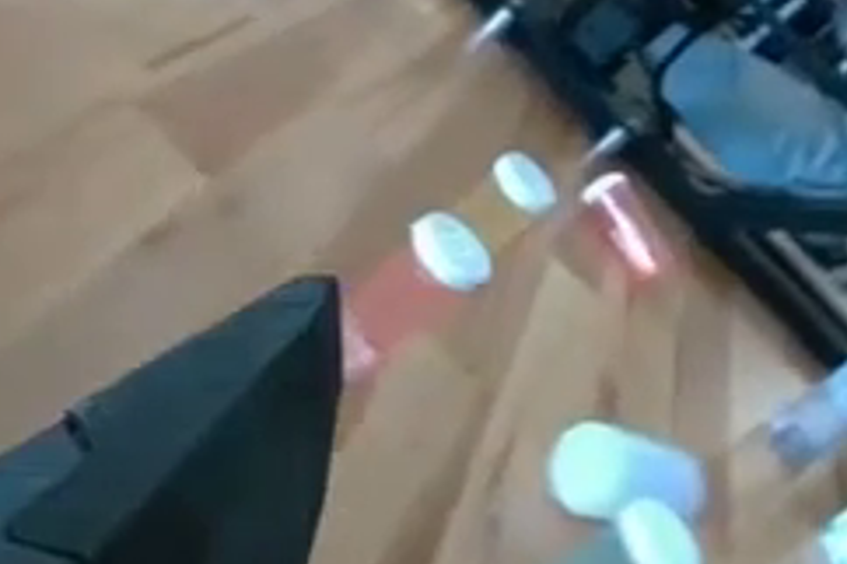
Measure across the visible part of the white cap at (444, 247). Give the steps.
True size ≈ 2.7 cm
Edges: (419, 222), (481, 284)
Apparent size = √((481 - 419)² + (284 - 222)²) = 88 px
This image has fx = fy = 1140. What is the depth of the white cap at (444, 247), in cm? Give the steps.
Distance from the camera = focal length · true size / apparent size = 1140 · 2.7 / 88 = 35.0 cm
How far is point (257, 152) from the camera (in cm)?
41.7
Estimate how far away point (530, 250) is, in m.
0.541
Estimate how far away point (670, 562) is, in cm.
32.0
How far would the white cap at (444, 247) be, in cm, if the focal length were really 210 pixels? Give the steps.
Distance from the camera = focal length · true size / apparent size = 210 · 2.7 / 88 = 6.4 cm
